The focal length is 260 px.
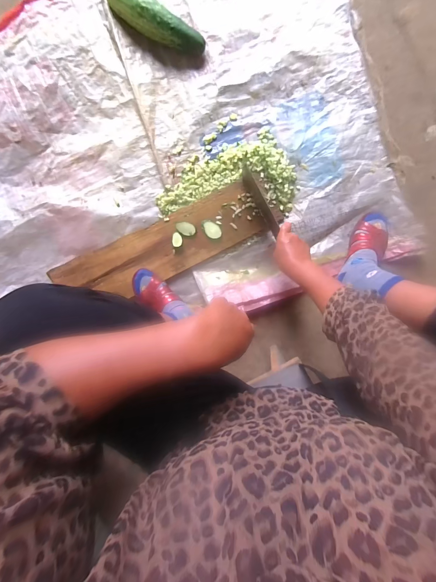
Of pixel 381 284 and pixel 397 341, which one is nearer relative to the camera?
pixel 397 341

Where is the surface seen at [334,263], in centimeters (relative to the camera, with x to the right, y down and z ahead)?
(30.8, -7.2, 68.2)

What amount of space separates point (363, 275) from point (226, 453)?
1.605 ft

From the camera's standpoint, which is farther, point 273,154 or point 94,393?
point 273,154

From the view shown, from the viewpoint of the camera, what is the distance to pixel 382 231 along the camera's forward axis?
63.5cm

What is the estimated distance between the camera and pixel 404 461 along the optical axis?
8.31 inches

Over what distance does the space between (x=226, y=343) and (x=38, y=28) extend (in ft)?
3.005

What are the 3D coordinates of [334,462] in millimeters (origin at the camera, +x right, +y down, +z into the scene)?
(97, 143, 215)

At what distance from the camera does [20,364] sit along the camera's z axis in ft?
0.713

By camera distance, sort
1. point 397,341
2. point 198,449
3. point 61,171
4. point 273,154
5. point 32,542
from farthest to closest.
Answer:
point 61,171
point 273,154
point 397,341
point 198,449
point 32,542

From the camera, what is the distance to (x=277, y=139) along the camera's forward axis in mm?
663

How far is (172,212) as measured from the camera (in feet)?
2.248

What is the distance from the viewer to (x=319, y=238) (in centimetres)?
67.6

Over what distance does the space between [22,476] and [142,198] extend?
2.085 feet

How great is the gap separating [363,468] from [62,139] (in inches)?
36.08

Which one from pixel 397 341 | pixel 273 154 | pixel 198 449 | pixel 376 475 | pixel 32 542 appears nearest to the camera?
pixel 32 542

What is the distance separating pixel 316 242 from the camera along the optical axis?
26.72 inches

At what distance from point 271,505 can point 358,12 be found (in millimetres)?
996

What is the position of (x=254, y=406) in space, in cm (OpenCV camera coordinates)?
(5.0, 15.6, 34.8)

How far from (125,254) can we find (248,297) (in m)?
0.350

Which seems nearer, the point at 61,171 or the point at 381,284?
the point at 381,284

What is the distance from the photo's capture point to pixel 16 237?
696mm

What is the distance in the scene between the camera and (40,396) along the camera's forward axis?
0.208 m
